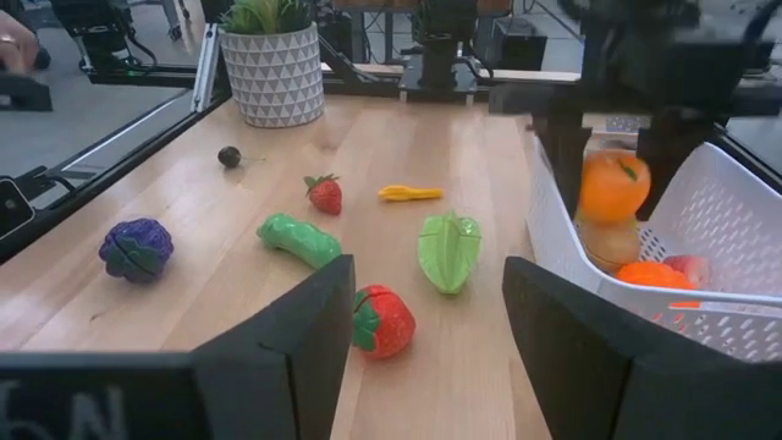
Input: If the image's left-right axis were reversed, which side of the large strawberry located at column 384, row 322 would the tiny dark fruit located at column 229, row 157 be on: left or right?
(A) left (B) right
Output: (B) right
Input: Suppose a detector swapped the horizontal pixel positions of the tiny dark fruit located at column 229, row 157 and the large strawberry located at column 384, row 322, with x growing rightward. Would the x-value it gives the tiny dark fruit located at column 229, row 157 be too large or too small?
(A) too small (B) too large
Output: (B) too large
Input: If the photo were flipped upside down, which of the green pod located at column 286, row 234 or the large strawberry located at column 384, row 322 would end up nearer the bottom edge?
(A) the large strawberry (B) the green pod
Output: (B) the green pod
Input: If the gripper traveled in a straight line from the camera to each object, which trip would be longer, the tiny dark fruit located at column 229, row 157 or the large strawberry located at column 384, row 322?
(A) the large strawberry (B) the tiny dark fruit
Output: (B) the tiny dark fruit
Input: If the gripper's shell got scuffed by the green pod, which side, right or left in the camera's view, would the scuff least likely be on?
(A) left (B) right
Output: (B) right
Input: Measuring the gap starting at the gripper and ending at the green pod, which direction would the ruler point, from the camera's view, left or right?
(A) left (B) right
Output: (A) left
